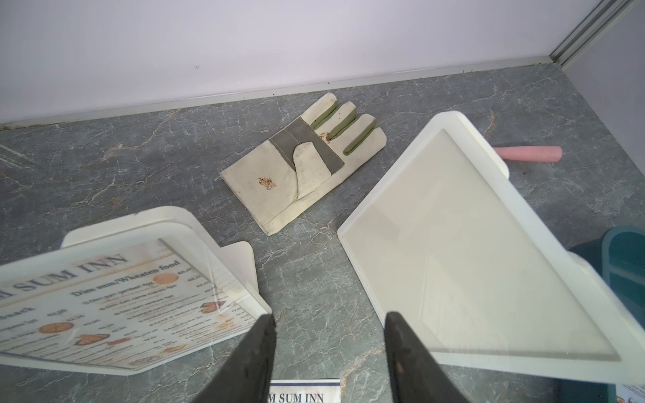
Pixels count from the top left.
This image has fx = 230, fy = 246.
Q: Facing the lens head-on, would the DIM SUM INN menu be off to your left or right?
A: Right
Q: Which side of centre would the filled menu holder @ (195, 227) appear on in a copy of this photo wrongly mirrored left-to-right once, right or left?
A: Right
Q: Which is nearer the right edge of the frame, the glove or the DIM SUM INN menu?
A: The glove
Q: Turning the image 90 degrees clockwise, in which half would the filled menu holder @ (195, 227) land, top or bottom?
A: Top
